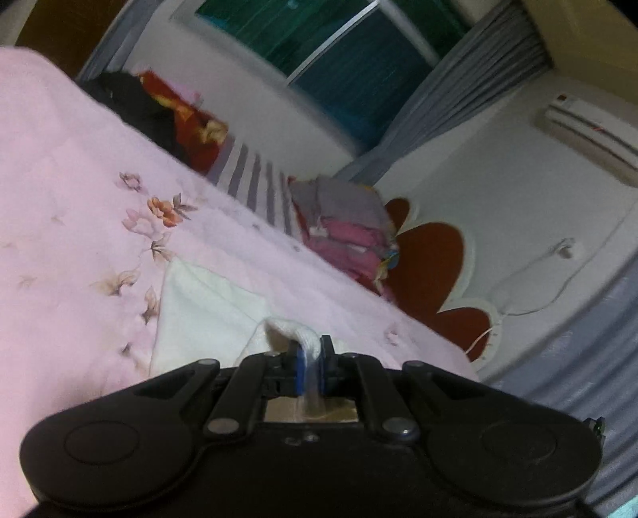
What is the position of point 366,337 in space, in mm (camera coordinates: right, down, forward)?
(98, 132, 565)

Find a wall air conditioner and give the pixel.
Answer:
(591, 131)

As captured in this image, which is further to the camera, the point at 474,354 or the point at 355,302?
the point at 474,354

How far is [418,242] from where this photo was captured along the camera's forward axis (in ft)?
5.533

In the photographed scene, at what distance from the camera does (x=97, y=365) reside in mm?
174

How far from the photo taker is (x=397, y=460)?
50 millimetres

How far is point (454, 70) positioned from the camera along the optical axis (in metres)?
1.444

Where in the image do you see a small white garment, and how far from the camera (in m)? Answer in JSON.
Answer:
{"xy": [207, 314], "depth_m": 0.309}

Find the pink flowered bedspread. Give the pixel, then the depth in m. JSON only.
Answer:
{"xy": [80, 199], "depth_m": 0.247}

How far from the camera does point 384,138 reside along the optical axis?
176.7 centimetres

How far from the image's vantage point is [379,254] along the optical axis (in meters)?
1.567

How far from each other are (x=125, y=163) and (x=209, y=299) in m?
0.239

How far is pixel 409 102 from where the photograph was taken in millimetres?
1605

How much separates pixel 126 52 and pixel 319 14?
1127mm

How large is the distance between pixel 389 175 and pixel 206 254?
6.024ft

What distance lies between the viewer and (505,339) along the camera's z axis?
108.9 cm

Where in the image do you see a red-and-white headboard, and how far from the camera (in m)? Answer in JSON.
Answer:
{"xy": [430, 255], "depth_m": 1.576}

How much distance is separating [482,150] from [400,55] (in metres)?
0.848

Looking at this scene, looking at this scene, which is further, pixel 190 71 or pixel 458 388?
pixel 190 71

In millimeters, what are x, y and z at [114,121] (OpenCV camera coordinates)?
(-338, -249, 366)

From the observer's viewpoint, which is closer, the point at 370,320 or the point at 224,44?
the point at 370,320
